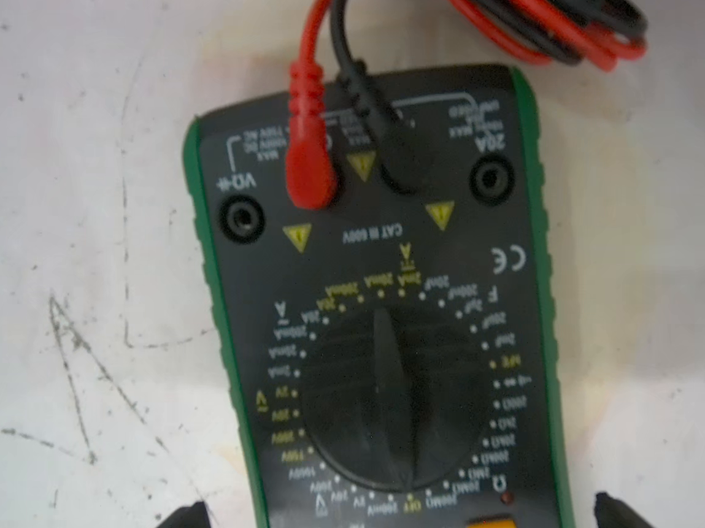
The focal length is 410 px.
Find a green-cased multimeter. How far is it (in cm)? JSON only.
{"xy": [385, 310], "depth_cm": 9.3}
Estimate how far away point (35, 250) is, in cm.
11.8
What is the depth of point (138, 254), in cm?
11.8
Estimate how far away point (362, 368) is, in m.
0.097
